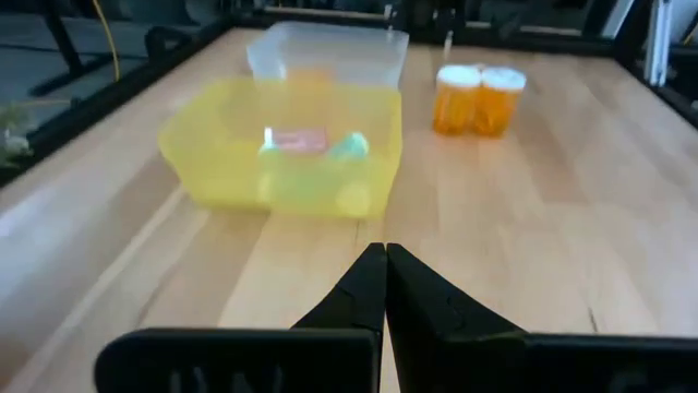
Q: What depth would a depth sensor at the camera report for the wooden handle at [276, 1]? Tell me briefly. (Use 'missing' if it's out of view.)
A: missing
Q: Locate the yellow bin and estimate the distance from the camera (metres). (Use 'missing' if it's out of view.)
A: [285, 154], 0.257 meters
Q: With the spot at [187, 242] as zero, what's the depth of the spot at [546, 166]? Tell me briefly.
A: 0.100 meters farther.
